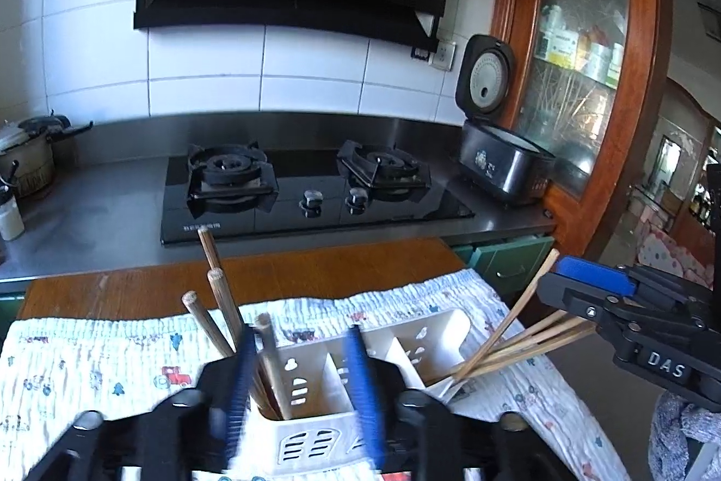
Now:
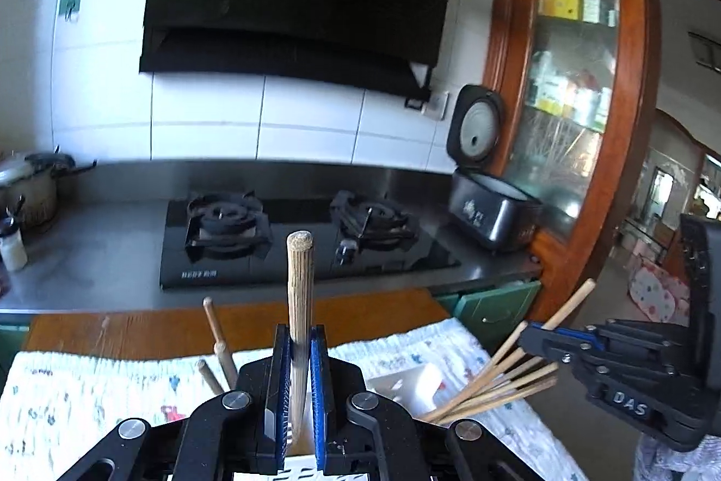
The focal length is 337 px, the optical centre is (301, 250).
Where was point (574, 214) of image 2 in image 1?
[587, 169]
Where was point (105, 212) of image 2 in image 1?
[104, 173]
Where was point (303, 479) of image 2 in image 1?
[319, 443]
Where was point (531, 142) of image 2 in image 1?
[542, 96]
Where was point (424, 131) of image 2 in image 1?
[431, 81]
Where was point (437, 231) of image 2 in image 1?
[448, 182]
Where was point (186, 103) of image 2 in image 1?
[184, 57]
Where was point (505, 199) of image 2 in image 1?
[517, 149]
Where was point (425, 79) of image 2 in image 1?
[432, 29]
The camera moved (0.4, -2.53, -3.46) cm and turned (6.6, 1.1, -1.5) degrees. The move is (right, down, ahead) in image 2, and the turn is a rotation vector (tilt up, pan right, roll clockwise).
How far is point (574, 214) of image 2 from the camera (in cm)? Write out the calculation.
Same point in image 1: (587, 169)
Lens distortion: too large to triangulate
Depth by eye: about 85.2 cm
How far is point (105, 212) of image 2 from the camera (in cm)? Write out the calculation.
Same point in image 1: (104, 173)
Lens distortion: too large to triangulate
Depth by eye: about 82.8 cm
